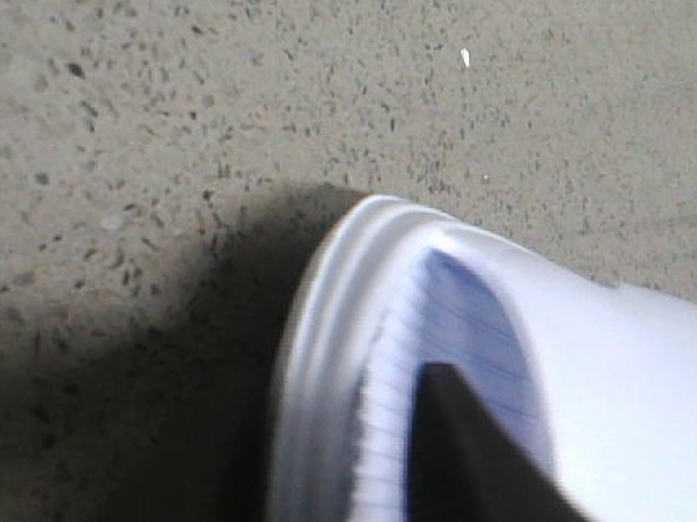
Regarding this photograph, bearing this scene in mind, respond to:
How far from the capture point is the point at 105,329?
0.128 metres

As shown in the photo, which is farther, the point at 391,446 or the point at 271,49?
the point at 271,49

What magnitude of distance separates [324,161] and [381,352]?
61 mm

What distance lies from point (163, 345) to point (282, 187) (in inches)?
1.70

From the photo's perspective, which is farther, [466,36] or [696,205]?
[696,205]

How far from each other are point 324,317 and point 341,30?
0.286 feet

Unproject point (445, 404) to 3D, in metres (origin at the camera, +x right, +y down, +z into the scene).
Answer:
(0.012, 0.018, 0.101)

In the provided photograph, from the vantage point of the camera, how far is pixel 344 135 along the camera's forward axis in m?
0.180

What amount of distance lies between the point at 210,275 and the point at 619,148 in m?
0.216

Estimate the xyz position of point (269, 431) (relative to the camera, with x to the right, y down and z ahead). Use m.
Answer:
(-0.011, 0.023, 0.112)

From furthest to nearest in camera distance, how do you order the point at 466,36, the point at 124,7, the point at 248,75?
the point at 466,36
the point at 248,75
the point at 124,7

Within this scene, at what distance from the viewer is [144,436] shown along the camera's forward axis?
0.431 feet

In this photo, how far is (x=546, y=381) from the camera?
14.2 centimetres

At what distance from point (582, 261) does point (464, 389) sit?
0.176 m

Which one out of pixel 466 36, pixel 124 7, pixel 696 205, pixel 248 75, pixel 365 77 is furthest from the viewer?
pixel 696 205

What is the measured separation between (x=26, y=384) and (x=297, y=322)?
0.129 ft

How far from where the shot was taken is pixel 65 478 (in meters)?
0.120

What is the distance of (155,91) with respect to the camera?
0.460 ft

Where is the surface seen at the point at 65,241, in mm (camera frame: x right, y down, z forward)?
(-44, -3, 124)

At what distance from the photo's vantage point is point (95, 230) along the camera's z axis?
0.420 ft

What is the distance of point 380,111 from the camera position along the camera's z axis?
19.2cm

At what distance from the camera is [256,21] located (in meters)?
0.162

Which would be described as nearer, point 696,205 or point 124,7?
point 124,7
